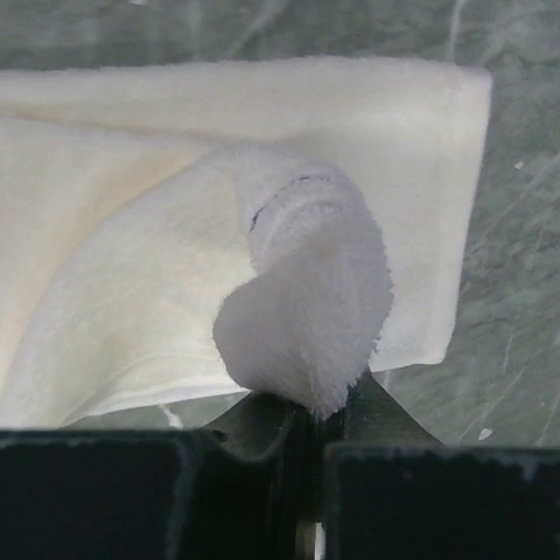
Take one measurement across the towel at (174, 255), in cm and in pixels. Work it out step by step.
True size ≈ 15.3 cm
Edges: (167, 67), (181, 399)
Size in pixels = sqrt((181 - 167)^2 + (399 - 67)^2) = 332 px
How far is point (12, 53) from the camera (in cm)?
18.0
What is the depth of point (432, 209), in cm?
23.8
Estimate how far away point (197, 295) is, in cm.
21.5
